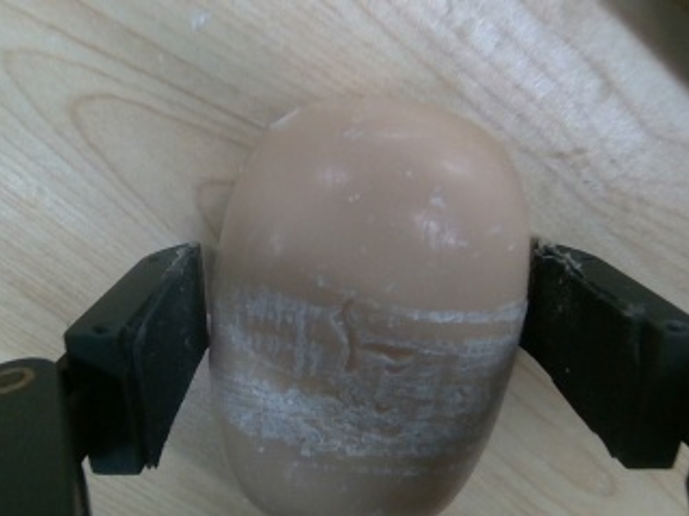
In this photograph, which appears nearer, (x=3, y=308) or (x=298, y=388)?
(x=298, y=388)

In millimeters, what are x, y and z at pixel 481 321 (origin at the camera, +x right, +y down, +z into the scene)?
(22, 10, 75)

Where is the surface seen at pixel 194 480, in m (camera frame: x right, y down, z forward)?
(-0.040, 0.060, 0.125)

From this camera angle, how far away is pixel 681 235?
9.8cm

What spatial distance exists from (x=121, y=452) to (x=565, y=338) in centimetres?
7.2

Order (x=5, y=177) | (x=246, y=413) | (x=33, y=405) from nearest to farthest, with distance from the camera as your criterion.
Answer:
1. (x=33, y=405)
2. (x=246, y=413)
3. (x=5, y=177)

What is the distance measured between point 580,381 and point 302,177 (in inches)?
2.23

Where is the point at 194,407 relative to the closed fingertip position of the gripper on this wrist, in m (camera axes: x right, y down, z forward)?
(-0.045, 0.031, 0.005)

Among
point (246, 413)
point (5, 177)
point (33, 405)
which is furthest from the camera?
point (5, 177)

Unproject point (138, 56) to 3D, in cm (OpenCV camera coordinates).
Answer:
(-4.0, -4.0, 9.1)

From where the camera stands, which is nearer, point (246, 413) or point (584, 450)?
point (246, 413)

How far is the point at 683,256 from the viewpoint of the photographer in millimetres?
99

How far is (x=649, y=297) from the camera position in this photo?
70mm

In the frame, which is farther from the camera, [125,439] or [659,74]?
[659,74]

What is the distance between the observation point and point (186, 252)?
87 mm

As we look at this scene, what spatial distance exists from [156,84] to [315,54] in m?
0.032

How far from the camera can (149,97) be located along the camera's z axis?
3.68 inches

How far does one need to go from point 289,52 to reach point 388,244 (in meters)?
0.045

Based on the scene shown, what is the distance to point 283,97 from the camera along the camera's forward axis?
0.092 m

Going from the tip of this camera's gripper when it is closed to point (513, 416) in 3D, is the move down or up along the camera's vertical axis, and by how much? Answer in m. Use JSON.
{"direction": "down", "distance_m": 0.032}

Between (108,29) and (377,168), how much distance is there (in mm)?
63

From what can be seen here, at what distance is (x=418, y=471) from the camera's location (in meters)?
0.079

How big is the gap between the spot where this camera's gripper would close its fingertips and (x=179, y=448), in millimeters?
67

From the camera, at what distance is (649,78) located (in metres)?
0.089

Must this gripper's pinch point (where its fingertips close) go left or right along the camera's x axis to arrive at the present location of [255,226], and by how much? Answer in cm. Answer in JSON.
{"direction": "left", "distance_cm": 2.2}

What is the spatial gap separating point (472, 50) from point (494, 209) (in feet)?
0.115

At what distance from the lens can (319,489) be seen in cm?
7.9
